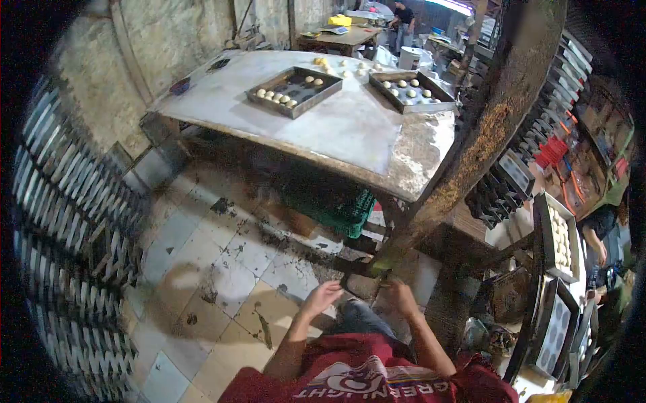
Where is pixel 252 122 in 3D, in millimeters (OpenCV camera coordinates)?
(-392, -434, 956)

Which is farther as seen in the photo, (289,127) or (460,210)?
(460,210)

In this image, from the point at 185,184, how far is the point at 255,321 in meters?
1.675

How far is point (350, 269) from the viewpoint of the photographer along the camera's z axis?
145.0 centimetres

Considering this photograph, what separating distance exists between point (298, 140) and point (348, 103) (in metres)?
0.386

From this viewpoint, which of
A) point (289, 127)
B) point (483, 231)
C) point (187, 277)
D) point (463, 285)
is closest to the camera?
point (289, 127)

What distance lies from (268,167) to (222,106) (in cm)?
70.6

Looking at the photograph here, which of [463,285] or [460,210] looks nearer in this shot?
[463,285]

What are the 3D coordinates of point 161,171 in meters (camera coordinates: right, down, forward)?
(-1.993, -0.417, 1.846)

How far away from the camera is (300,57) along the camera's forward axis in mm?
1341

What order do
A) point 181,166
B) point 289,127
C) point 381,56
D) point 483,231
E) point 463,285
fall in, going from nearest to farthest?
point 289,127 < point 463,285 < point 483,231 < point 181,166 < point 381,56

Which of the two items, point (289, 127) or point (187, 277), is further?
point (187, 277)

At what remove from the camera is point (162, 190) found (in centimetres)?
193.6

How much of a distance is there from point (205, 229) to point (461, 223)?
2322mm

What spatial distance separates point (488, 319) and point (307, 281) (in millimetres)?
1299

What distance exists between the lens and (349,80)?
3.725 feet

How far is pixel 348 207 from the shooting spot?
1433mm

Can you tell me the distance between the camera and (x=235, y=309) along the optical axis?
4.280ft

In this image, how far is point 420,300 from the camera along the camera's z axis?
134.1 cm

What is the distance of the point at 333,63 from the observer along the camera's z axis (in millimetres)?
1223

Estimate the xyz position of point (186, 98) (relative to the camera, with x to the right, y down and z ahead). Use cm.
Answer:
(-112.2, -85.5, 118.0)

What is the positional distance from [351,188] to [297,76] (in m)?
0.856

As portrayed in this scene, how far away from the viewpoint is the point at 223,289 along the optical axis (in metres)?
1.368
